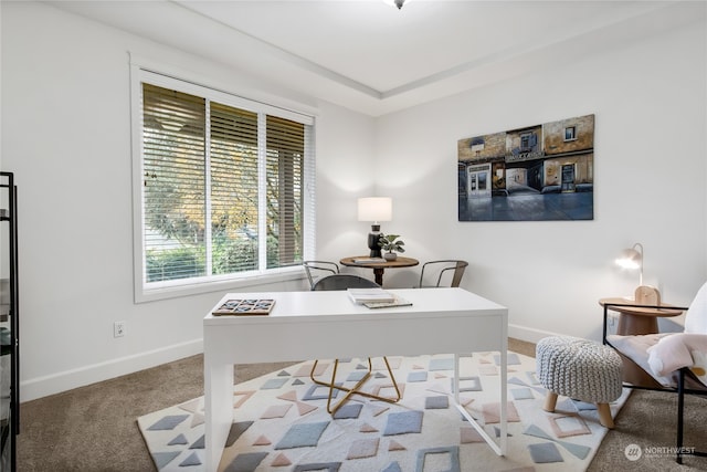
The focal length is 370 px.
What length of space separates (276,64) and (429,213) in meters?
2.19

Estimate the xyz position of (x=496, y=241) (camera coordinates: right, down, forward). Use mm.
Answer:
(1415, 55, 3639)

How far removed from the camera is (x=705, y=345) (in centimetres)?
169

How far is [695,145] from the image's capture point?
8.40 feet

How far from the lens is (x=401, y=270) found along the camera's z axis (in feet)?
14.8

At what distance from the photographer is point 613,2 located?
7.93 ft

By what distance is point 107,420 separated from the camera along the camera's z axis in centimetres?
207

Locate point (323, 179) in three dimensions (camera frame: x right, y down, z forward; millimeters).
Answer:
(-341, -633, 4133)

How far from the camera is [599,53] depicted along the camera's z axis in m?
2.96

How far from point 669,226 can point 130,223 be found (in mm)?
3939

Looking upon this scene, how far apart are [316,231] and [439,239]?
1366 mm

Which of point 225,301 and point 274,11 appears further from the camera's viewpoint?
point 274,11

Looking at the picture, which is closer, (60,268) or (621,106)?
(60,268)

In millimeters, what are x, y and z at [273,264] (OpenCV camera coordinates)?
(-827, 297, 3797)

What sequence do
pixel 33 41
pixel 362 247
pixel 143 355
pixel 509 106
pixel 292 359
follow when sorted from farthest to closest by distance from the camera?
1. pixel 362 247
2. pixel 509 106
3. pixel 143 355
4. pixel 33 41
5. pixel 292 359

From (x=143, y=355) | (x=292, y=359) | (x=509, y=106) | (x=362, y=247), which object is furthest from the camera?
(x=362, y=247)

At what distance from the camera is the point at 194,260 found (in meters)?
3.18

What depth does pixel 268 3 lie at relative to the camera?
2439mm

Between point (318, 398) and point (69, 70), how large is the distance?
2677 millimetres

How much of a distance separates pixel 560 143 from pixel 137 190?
135 inches

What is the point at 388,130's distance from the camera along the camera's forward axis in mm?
4574

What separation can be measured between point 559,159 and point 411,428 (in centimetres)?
253

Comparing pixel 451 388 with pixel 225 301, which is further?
pixel 451 388
